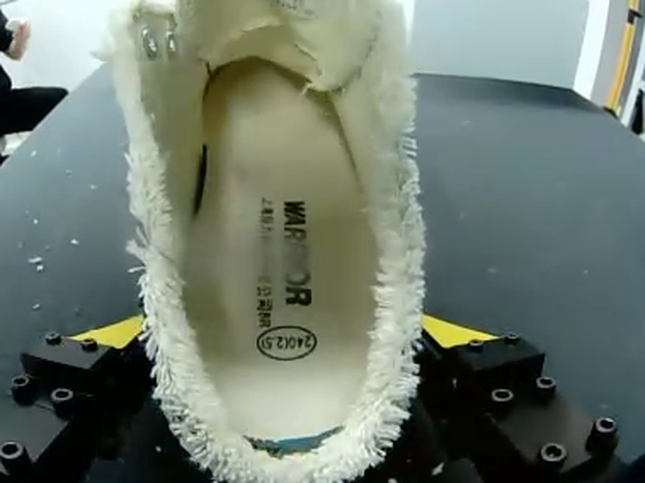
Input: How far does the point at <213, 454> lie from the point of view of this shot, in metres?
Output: ~0.07 metres
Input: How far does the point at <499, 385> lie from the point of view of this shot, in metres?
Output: ~0.07 metres
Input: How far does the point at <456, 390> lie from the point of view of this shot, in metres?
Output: ~0.08 metres
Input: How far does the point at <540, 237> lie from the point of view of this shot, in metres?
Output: ~0.18 metres
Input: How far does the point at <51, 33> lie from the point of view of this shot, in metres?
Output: ~1.05 metres
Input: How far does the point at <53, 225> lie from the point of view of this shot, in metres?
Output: ~0.16 metres
